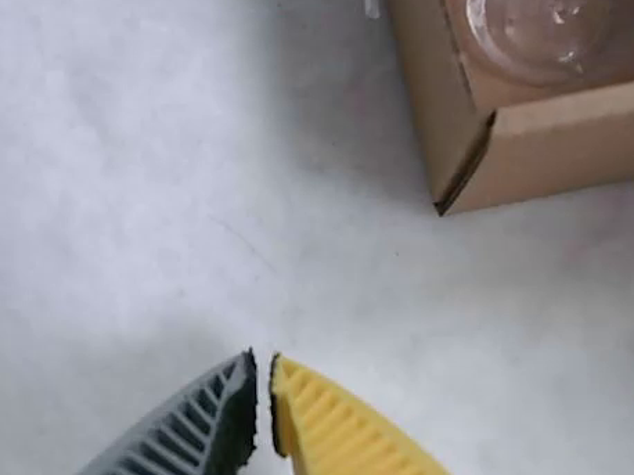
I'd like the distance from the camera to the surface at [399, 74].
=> Approximately 16.0cm.
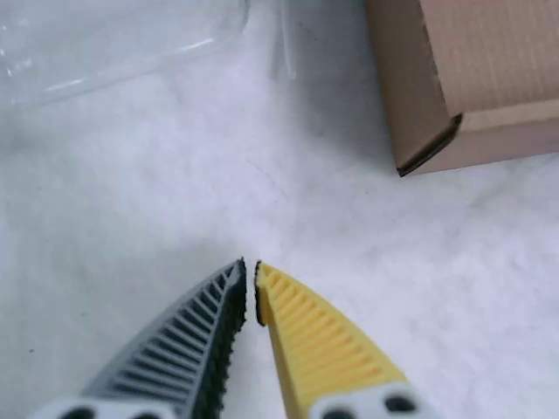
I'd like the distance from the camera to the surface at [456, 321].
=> Approximately 14.0cm.
